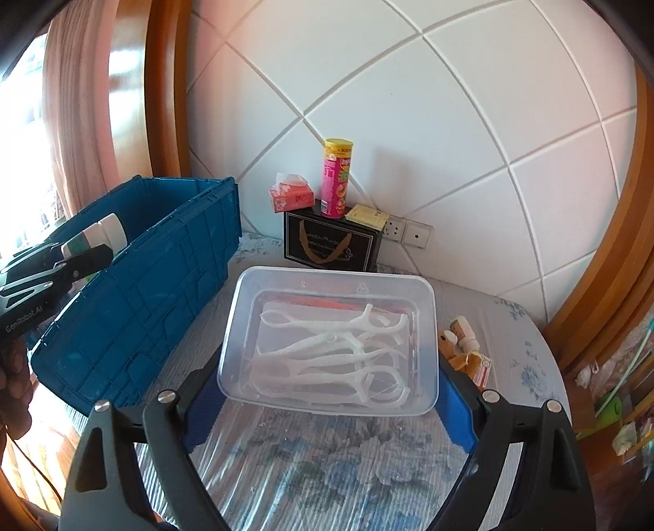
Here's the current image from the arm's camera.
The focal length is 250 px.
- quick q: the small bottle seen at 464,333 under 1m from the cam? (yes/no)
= Yes.
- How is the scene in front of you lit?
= Bright daylight comes in from the window on the left, which looks overexposed.
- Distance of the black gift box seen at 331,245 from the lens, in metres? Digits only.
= 0.705
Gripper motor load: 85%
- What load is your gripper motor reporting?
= 85%
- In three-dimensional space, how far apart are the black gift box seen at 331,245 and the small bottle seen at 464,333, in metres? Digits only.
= 0.437
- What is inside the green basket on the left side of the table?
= The basket is blue; a white bottle is visible.
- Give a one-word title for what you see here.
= Tabletop
